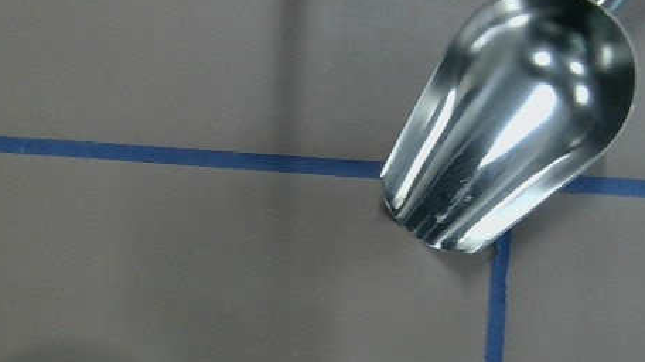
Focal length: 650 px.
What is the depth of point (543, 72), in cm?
35.0
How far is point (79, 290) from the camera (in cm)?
39.2
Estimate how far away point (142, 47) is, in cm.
39.5
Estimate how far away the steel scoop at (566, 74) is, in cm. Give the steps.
True span ≈ 9.4 cm
Endpoints: (470, 19), (628, 110)
Span in the image = √((628 - 470)² + (110 - 19)²) = 182 px
Distance = focal length · true span / span in the image = 650 · 9.4 / 182 = 33.6 cm
